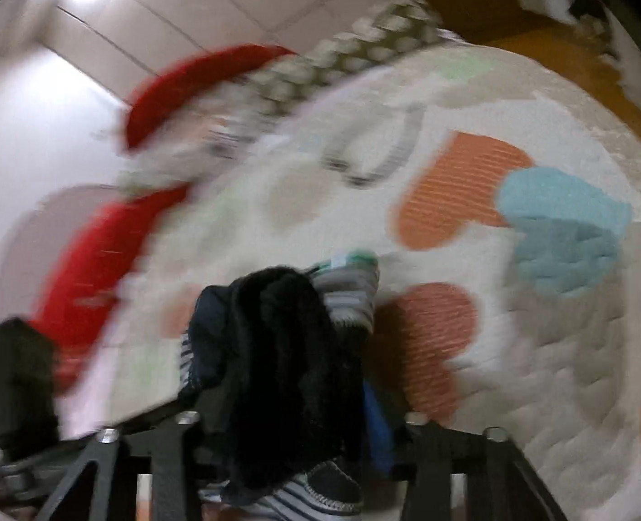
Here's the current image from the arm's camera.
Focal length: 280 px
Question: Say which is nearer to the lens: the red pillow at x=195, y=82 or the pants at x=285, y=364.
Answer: The pants is closer to the camera.

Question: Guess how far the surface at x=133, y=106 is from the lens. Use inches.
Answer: It's roughly 20.9 in from the lens.

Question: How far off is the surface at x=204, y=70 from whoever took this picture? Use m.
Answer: Somewhere near 0.596 m.

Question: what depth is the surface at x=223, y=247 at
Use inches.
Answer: Approximately 13.7 in.

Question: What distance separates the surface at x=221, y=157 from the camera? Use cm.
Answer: Around 55.2 cm.

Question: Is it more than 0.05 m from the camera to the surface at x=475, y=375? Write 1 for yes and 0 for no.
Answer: 1

